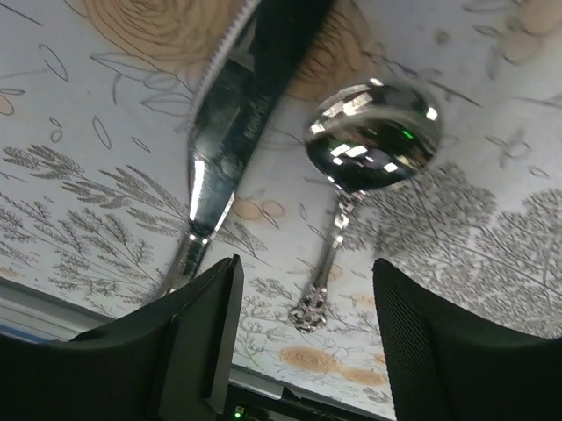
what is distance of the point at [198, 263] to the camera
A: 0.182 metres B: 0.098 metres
A: 0.182 metres

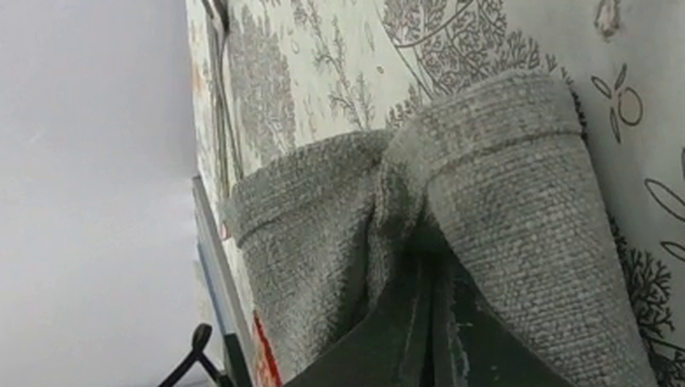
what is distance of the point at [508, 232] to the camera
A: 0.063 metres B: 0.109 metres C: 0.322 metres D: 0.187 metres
B: 0.109 metres

